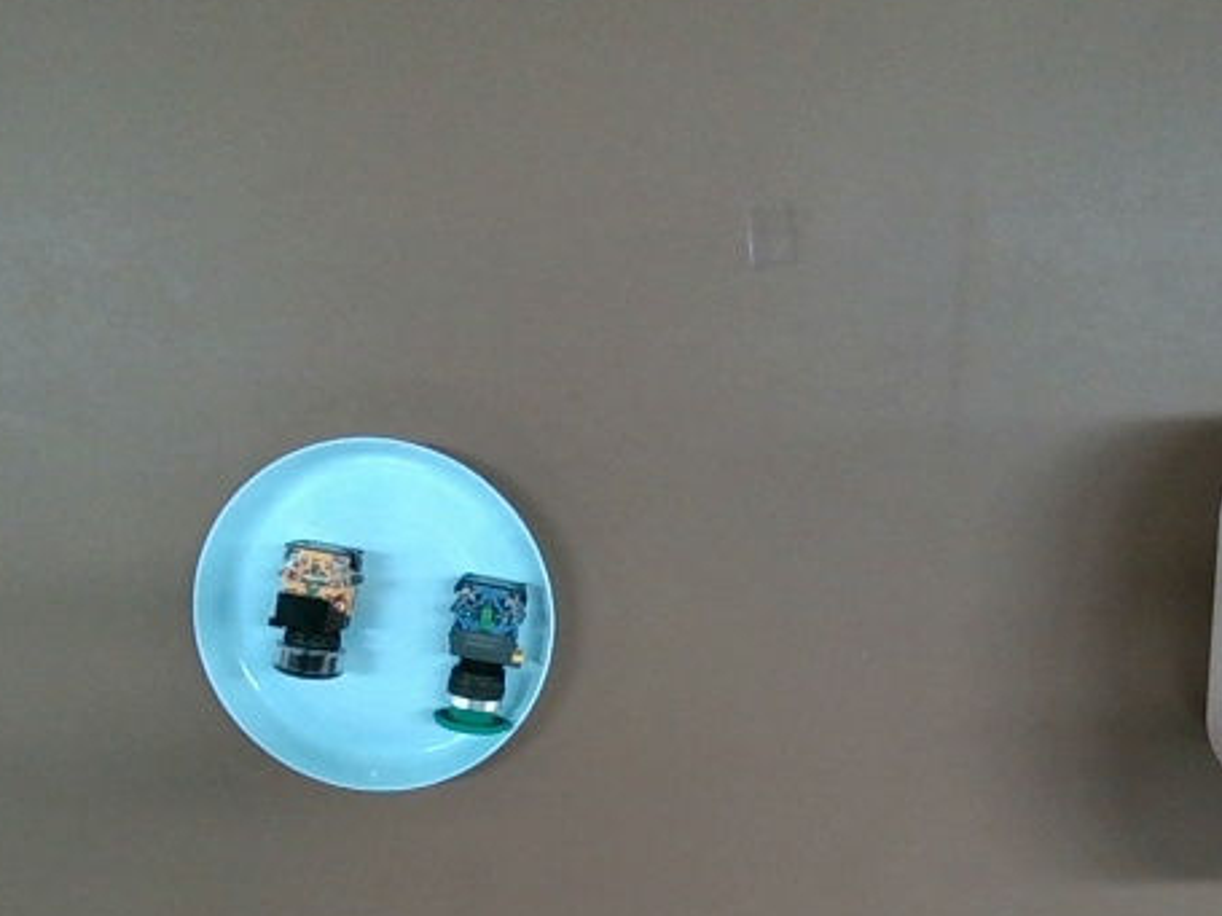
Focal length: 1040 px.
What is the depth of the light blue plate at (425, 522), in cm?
53.7
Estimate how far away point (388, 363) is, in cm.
52.6
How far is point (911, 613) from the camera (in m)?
0.551
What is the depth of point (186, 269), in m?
0.517
